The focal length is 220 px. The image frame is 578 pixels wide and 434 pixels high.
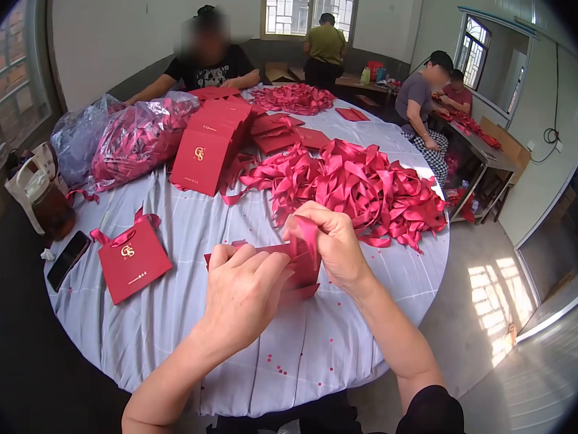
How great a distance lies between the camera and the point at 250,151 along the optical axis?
61.5 cm

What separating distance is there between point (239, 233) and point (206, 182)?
15.8cm

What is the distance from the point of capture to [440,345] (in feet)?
3.167

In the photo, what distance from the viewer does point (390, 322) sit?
239mm

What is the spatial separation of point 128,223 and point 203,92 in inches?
21.05

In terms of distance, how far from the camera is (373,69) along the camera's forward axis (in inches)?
100.53

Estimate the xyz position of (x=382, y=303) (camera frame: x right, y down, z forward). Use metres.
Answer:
(0.114, 0.105, 0.239)

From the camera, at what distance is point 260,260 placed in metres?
0.216

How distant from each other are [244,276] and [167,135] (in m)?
0.500

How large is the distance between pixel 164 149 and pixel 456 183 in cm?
273.9

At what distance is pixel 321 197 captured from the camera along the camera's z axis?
42.9 centimetres

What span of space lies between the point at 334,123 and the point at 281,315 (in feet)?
2.396

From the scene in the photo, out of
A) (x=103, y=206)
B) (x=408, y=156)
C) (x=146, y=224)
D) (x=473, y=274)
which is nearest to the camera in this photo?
(x=146, y=224)

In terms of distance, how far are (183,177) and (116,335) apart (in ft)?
1.261

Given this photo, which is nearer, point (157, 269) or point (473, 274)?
point (157, 269)

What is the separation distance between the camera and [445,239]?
1.495ft

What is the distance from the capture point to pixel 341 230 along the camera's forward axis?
241mm

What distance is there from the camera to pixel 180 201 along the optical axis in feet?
1.557

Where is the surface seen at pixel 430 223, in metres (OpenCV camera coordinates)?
(0.314, 0.013, 0.424)

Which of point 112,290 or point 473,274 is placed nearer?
point 112,290

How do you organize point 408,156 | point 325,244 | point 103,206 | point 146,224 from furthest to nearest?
1. point 408,156
2. point 103,206
3. point 146,224
4. point 325,244

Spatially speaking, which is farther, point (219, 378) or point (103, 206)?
point (103, 206)

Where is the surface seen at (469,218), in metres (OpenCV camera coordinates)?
(1.555, 0.007, 1.452)
